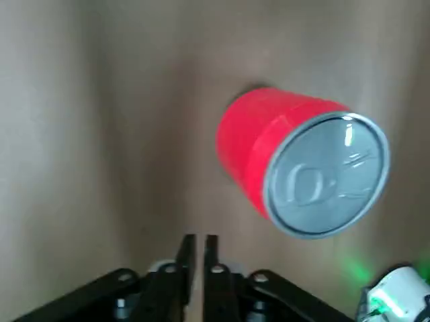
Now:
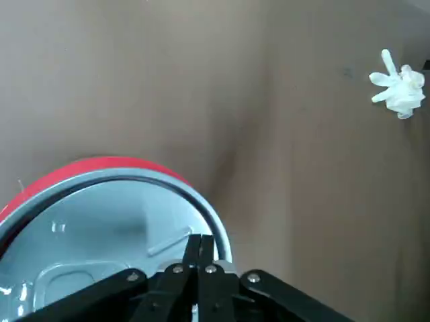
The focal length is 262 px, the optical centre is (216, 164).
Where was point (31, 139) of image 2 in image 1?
[222, 73]
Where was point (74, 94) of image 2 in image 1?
[250, 35]
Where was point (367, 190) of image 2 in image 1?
out of view
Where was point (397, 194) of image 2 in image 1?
out of view
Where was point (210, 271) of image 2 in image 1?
on the gripper
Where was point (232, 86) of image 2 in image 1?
[376, 18]
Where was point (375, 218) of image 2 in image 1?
out of view
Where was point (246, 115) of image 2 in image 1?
[383, 47]
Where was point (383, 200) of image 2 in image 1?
out of view
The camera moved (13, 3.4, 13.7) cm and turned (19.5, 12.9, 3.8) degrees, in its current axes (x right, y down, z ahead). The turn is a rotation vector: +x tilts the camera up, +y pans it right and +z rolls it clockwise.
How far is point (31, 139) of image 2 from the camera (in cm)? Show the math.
In image 1: (222, 73)
Lens distortion: small
With the camera's turn undone = (222, 73) rotated by (-19.5, -12.9, -3.8) degrees = (160, 167)
Parallax in x = 160 - 31 = 129 px
Pixels from centre = 160 - 216 = -56 px
Depth = (focal length * move right - pixels from centre * move ahead) / parallax = (262 * 13 - (-56) * 13.7) / 129 = (3406 - (-767.2)) / 129 = 4173.2 / 129 = 32.4 cm
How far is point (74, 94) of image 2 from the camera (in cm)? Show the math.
In image 1: (250, 35)
Lens distortion: small
With the camera's turn undone = (250, 35) rotated by (-19.5, -12.9, -3.8) degrees = (185, 134)
Parallax in x = 185 - 74 = 111 px
Pixels from centre = 185 - 216 = -31 px
Depth = (focal length * move right - pixels from centre * move ahead) / parallax = (262 * 13 - (-31) * 13.7) / 111 = (3406 - (-424.7)) / 111 = 3830.7 / 111 = 34.5 cm
